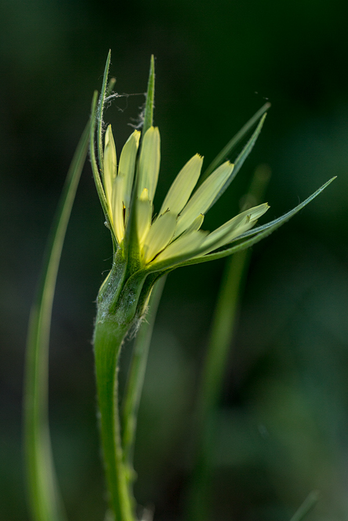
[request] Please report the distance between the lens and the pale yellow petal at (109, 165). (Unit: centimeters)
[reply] 9cm
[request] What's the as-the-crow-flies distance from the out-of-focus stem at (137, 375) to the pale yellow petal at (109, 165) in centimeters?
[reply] 5cm
